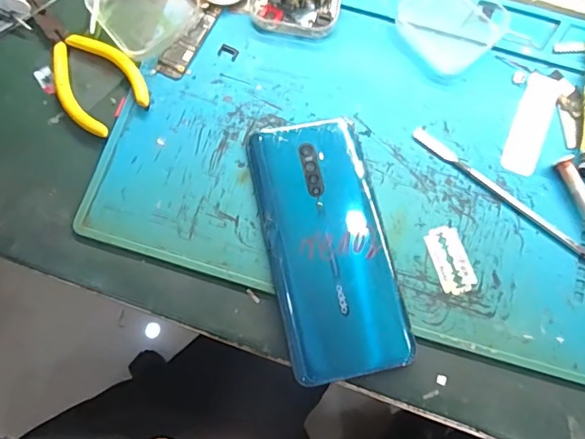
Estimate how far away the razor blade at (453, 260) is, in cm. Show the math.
Edge pixels: (436, 227), (464, 293)
Physical size across the view: about 4.5 cm
Apparent size = sqrt((464 - 436)^2 + (293 - 227)^2) = 72 px
Focal length: about 500 px
Depth = focal length * physical size / apparent size = 500 * 4.5 / 72 = 31.2 cm
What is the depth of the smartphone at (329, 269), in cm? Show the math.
Edge pixels: (300, 123), (358, 376)
Physical size across the view: about 16.0 cm
Apparent size = sqrt((358 - 300)^2 + (376 - 123)^2) = 260 px
Depth = focal length * physical size / apparent size = 500 * 16.0 / 260 = 30.8 cm
